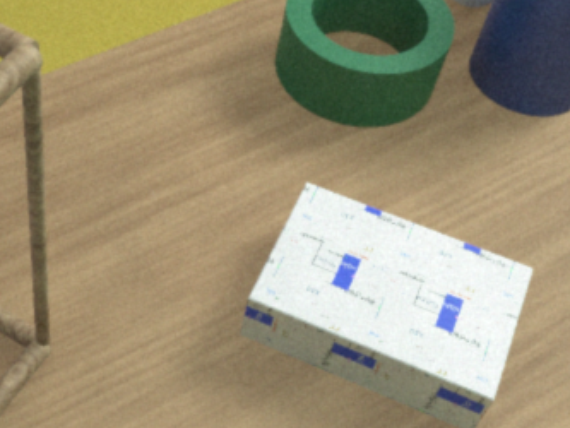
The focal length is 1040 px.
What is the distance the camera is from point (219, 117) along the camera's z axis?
676 millimetres

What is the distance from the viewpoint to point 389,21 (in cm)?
73.1

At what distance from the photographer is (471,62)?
73.5cm

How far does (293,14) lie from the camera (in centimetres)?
67.6

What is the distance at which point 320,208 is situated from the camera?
23.32 inches

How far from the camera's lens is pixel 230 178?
2.113ft

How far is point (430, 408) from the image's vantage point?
0.56 m
